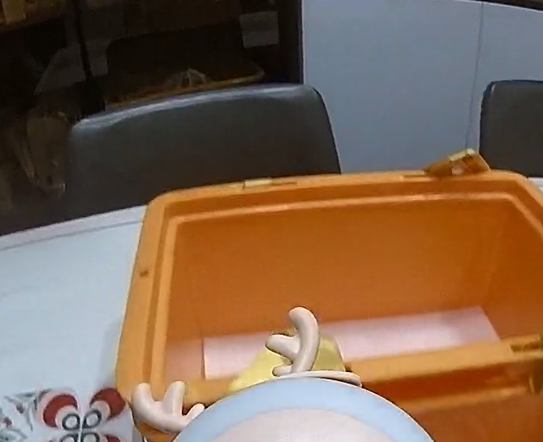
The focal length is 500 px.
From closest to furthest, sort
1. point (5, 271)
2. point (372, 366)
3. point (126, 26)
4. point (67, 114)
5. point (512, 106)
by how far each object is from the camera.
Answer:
1. point (372, 366)
2. point (5, 271)
3. point (512, 106)
4. point (67, 114)
5. point (126, 26)

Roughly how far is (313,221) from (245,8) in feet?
4.57

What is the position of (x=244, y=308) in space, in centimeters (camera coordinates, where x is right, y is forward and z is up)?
(-2.2, 40.5, -7.1)

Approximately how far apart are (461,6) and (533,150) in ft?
1.43

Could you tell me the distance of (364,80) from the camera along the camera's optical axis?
3.294 feet

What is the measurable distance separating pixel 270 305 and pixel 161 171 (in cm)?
34.7

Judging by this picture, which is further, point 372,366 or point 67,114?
point 67,114

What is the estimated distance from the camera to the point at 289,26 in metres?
0.98

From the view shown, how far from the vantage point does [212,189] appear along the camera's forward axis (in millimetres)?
367

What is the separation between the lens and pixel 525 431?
269 mm

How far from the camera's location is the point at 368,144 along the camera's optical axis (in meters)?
1.08

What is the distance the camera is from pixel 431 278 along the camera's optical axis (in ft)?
1.34

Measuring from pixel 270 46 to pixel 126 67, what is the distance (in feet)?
1.38

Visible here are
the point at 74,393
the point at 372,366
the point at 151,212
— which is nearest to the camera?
the point at 372,366

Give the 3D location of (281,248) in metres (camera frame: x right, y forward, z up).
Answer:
(0.007, 0.379, -0.021)

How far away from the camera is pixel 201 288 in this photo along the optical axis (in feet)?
1.28

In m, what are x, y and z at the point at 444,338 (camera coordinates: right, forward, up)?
(0.150, 0.405, -0.097)

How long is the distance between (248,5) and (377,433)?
1660mm

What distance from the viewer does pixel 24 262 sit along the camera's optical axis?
581 mm

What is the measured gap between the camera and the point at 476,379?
0.22 metres

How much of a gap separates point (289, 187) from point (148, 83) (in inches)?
35.95

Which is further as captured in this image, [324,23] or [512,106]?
[324,23]

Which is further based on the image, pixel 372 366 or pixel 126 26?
pixel 126 26
